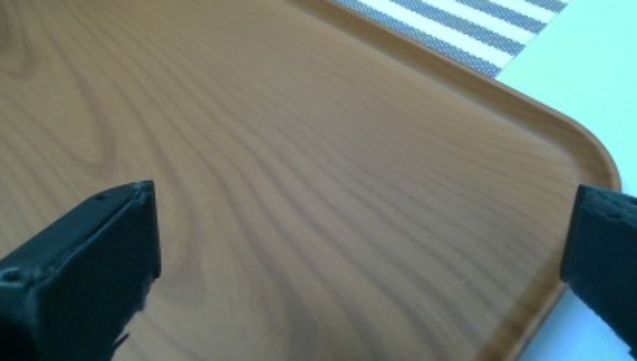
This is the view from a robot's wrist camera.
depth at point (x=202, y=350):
5.6 in
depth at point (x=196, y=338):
5.7 in
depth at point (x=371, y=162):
6.9 in
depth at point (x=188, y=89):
8.4 in
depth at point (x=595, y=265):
3.2 in
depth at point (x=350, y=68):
8.2 in
